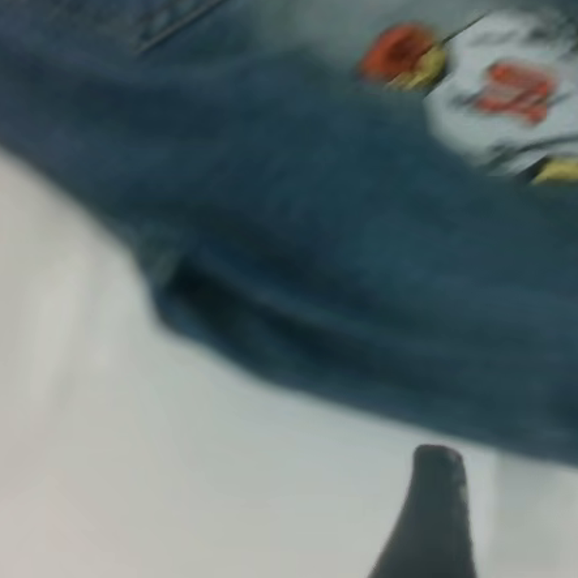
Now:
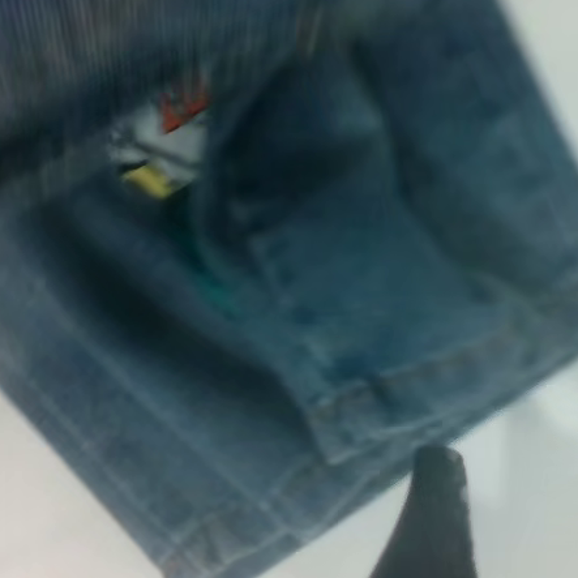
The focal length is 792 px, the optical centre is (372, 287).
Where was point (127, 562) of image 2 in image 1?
out of view
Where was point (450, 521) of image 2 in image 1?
on the gripper
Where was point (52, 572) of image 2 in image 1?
out of view
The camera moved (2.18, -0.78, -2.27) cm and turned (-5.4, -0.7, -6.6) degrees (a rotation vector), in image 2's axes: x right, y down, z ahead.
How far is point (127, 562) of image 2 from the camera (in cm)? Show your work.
In image 1: out of view, so can't triangulate
Estimated depth ~ 29.0 cm
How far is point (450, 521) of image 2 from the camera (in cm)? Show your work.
In image 1: it moves with the camera, so can't triangulate
Estimated depth ~ 10.2 cm
